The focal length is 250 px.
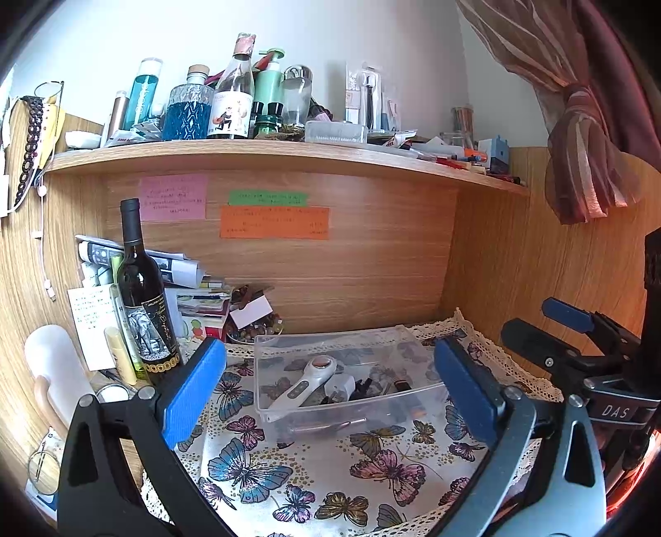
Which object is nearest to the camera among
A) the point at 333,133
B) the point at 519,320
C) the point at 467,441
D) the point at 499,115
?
the point at 519,320

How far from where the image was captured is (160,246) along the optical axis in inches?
16.32

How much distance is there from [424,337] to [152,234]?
60.7 cm

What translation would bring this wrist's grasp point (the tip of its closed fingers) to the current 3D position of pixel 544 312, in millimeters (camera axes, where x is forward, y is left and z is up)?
(40, -198, -8)

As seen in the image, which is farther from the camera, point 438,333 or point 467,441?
point 438,333

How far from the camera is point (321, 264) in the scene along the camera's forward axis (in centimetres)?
51.6

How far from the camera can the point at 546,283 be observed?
0.321m

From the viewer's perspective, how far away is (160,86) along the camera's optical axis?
25.9cm

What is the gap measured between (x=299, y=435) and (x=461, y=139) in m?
0.566

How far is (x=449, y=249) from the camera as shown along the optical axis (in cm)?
58.7

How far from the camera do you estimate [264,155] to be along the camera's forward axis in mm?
246

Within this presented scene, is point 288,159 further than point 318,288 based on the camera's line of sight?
No

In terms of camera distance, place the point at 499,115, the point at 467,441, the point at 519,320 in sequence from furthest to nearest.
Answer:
the point at 499,115
the point at 467,441
the point at 519,320

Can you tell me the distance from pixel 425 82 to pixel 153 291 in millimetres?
690

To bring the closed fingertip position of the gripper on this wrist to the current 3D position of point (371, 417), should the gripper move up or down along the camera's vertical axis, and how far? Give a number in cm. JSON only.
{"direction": "down", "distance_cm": 15.3}

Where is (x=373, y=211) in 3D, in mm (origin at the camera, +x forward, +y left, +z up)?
(510, -88, 113)

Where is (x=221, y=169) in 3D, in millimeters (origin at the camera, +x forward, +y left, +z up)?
(403, 197, 174)

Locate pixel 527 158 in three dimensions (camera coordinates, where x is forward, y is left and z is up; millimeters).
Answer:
(332, -363, 200)

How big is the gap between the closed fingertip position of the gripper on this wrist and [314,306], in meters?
0.410

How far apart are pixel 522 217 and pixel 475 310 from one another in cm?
23.0

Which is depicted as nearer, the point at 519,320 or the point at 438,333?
the point at 519,320

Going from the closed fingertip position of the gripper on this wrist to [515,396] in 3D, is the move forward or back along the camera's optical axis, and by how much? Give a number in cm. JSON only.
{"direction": "back", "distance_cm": 7.1}

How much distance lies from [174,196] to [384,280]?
47.4 cm

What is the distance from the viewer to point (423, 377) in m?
0.396

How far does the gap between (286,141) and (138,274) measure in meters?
0.242

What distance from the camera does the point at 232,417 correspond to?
0.934 feet

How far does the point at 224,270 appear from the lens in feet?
1.527
